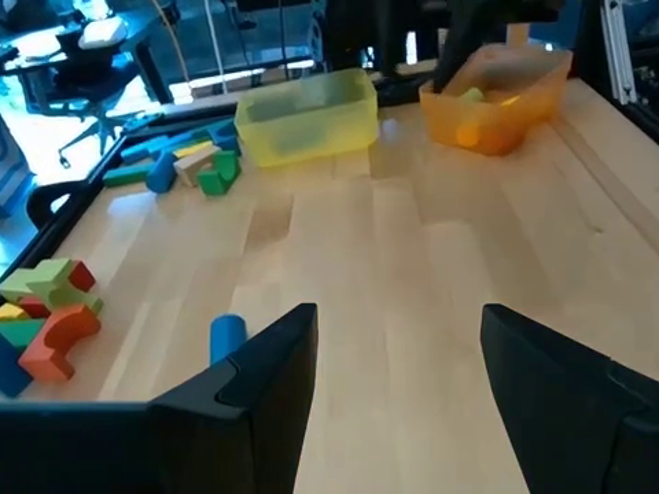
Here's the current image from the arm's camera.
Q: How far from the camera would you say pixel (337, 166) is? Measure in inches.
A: Depth: 22.4 inches.
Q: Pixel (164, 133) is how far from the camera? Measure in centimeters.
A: 73.5 centimeters or so.
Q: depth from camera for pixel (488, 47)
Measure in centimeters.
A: I'd say 62.5 centimeters.
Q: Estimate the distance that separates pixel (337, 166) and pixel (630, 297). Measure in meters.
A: About 0.356 meters apart.
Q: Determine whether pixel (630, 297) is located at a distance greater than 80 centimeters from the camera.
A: no
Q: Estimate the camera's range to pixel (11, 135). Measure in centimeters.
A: Maybe 268.6 centimeters.
